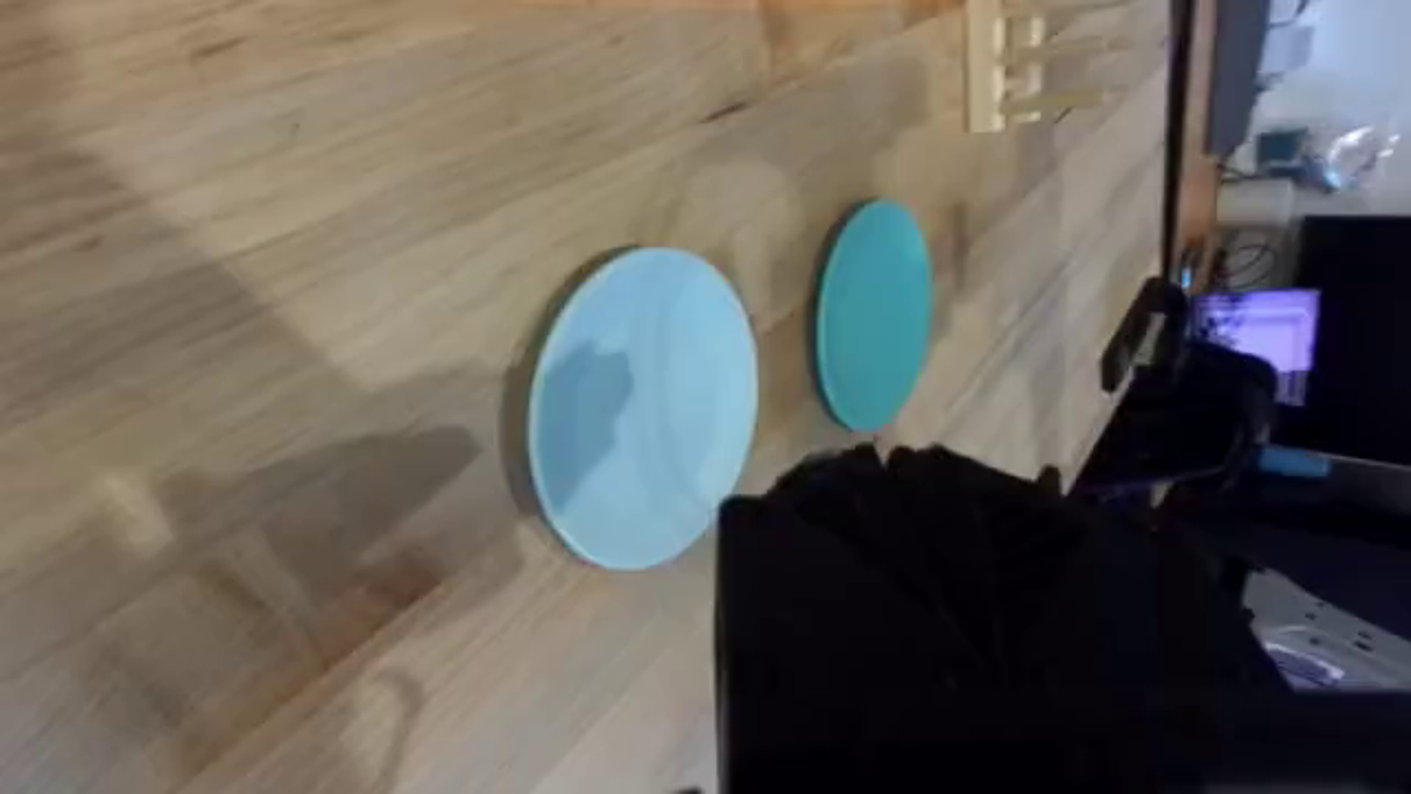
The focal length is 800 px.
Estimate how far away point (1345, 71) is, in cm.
196.3
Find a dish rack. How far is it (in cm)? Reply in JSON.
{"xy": [1019, 73], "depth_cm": 50.2}
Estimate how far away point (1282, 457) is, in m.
2.164
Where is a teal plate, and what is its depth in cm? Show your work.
Position in the image: (876, 314)
Edge pixels: (871, 199), (871, 431)
Size in the image = 431 - 199 = 232 px
Actual size ~ 11.6 cm
Distance = focal length * actual size / size in the image = 800 * 11.6 / 232 = 40.0 cm
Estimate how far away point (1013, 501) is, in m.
0.168
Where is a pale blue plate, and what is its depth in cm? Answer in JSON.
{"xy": [644, 402], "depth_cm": 28.6}
